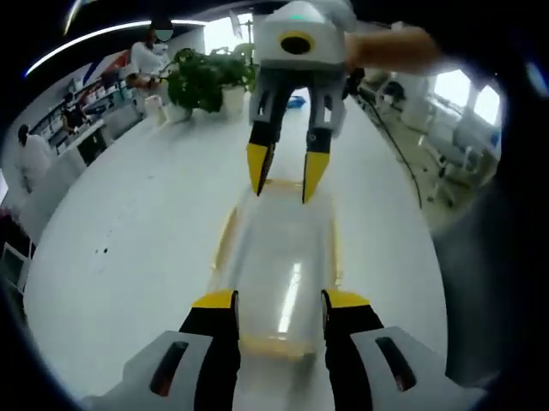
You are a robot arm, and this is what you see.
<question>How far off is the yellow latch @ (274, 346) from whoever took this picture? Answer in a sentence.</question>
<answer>The range from the camera to the yellow latch @ (274, 346) is 0.155 meters.</answer>
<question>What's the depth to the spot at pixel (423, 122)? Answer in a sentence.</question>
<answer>The spot at pixel (423, 122) is at a depth of 2.263 meters.</answer>
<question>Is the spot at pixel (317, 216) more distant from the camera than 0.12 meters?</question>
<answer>yes</answer>
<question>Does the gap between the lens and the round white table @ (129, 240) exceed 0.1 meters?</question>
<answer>yes</answer>
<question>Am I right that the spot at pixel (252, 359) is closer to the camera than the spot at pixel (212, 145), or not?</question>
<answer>yes</answer>
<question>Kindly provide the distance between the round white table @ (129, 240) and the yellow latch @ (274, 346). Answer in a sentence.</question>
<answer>The straight-line distance between the round white table @ (129, 240) and the yellow latch @ (274, 346) is 0.292 meters.</answer>
